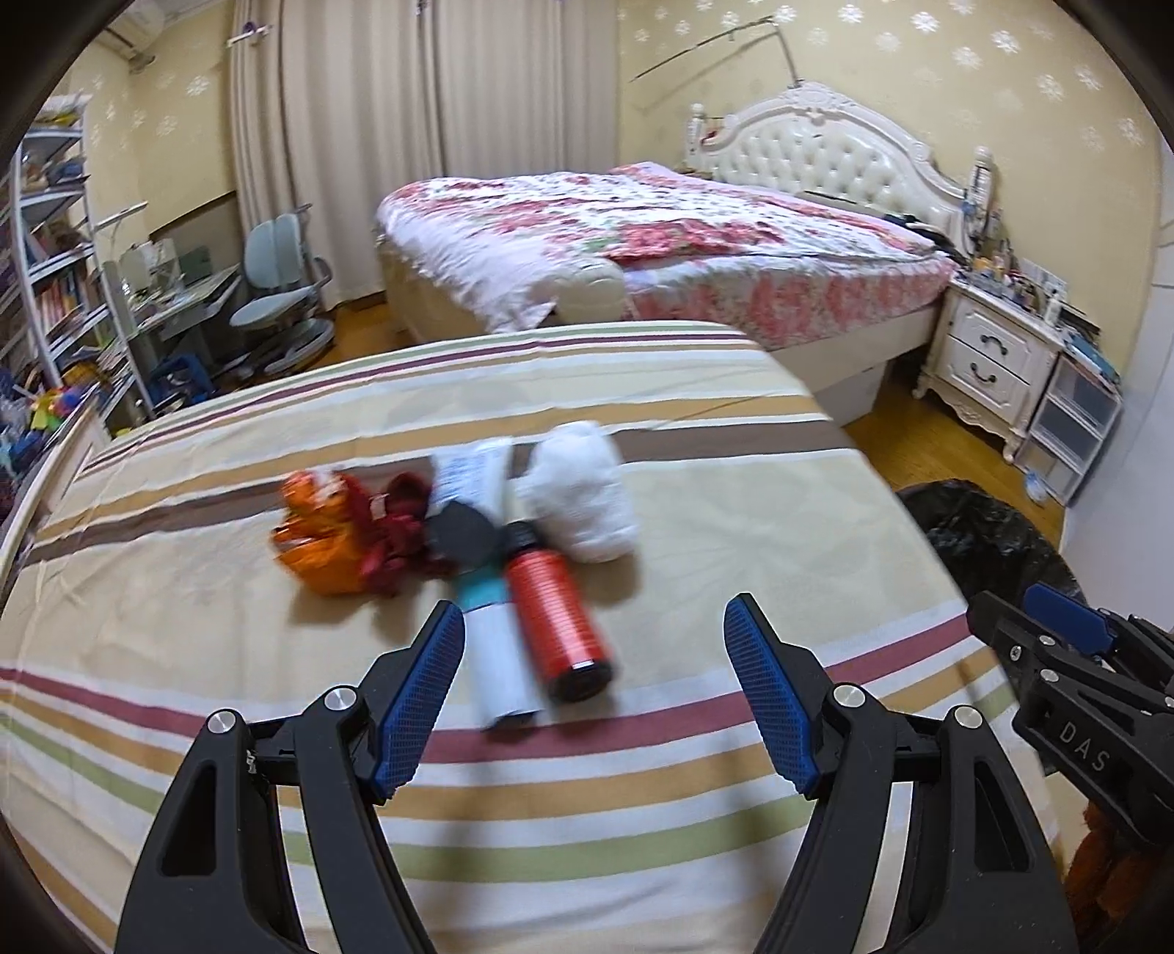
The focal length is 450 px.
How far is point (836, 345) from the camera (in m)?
0.958
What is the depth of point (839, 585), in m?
0.169
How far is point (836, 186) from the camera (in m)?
1.600
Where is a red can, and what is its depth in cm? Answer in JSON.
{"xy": [569, 654], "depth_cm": 13.1}
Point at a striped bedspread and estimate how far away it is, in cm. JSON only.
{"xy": [642, 823], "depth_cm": 10.7}
